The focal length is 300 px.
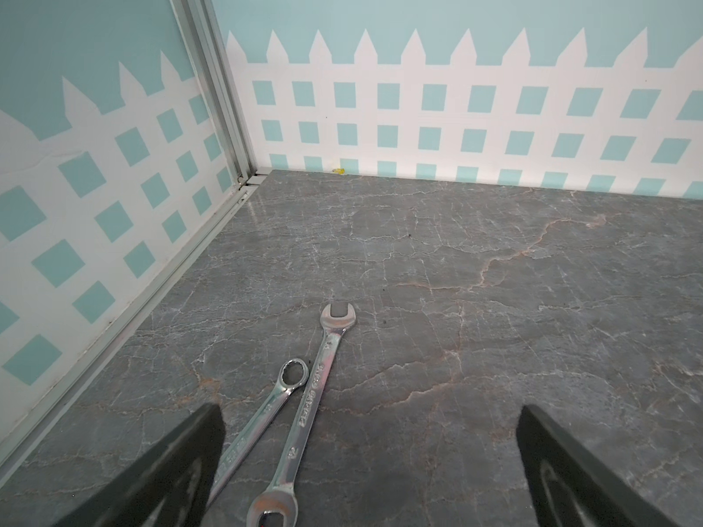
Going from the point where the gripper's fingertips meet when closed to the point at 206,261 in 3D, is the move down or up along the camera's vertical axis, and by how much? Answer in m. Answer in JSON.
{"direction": "up", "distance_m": 0.051}

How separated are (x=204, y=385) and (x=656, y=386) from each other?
0.318 meters

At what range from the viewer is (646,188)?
381 millimetres

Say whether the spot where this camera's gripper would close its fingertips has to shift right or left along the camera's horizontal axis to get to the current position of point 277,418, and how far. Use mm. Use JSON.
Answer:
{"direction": "left", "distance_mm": 53}

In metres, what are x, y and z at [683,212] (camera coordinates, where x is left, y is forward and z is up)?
(-0.385, 0.319, 0.055)

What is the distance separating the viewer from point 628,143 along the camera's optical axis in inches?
13.92

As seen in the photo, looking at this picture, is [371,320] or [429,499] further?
[371,320]

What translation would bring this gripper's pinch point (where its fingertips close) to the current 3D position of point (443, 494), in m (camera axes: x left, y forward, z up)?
(-0.047, 0.071, -0.073)

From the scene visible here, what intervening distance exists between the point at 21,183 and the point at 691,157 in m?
0.701

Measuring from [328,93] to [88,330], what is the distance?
373 mm

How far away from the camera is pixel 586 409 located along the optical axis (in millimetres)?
188

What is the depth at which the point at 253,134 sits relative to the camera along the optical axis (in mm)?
469

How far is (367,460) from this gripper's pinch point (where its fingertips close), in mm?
106

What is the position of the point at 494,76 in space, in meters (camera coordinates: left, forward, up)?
(-0.175, 0.345, 0.215)

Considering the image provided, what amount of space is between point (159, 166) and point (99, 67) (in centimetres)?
9.9

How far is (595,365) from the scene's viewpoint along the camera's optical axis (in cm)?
20.8

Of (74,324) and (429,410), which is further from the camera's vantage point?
(74,324)

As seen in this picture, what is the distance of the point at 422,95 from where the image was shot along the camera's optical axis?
1.240ft

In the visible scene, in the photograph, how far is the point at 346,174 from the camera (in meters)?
0.472

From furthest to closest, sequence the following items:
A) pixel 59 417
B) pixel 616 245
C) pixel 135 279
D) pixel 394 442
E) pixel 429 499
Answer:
pixel 135 279 → pixel 616 245 → pixel 59 417 → pixel 394 442 → pixel 429 499

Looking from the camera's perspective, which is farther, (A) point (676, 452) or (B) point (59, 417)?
(B) point (59, 417)

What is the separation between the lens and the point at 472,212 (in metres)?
0.346

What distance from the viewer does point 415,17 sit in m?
0.330

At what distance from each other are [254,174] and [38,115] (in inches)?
10.33

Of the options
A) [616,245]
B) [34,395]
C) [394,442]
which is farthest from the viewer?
[616,245]

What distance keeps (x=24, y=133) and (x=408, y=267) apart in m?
0.332

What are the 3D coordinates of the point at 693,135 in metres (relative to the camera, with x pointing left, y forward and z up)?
(-0.416, 0.331, 0.145)
